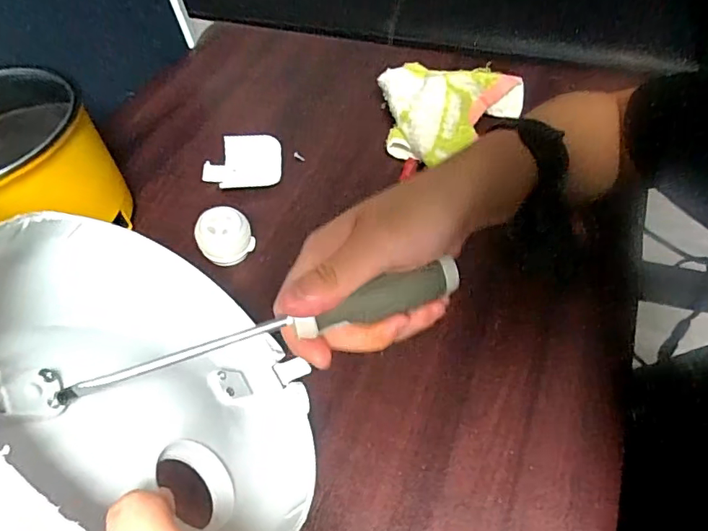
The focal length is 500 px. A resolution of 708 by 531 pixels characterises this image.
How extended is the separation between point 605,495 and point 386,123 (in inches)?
16.33

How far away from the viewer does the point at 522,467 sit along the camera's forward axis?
1.045ft

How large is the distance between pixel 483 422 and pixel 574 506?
73mm

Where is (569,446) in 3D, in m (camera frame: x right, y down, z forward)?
(0.142, 0.119, 0.321)

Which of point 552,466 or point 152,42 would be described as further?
point 152,42

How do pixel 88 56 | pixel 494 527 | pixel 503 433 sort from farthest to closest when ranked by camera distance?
pixel 88 56 → pixel 503 433 → pixel 494 527

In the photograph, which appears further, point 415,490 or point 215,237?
point 215,237

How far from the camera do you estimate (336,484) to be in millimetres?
329

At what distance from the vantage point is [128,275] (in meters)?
0.324

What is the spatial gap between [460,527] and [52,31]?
2.269 ft

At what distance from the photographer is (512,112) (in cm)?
54.1

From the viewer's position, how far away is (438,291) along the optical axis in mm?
256

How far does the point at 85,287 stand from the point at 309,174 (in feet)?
0.905

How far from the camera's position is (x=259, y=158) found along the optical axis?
0.536 metres

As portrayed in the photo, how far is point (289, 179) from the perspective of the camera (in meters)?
0.521

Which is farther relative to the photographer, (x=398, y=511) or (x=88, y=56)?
(x=88, y=56)

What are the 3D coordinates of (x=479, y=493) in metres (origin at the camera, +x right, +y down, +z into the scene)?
(0.080, 0.145, 0.314)

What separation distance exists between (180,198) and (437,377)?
325 millimetres

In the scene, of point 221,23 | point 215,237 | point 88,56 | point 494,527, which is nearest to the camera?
point 494,527

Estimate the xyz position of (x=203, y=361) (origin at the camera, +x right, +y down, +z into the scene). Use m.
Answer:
(-0.100, 0.064, 0.343)

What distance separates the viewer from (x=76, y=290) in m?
0.296

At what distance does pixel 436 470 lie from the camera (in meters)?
0.327

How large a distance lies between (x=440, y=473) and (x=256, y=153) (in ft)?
1.220
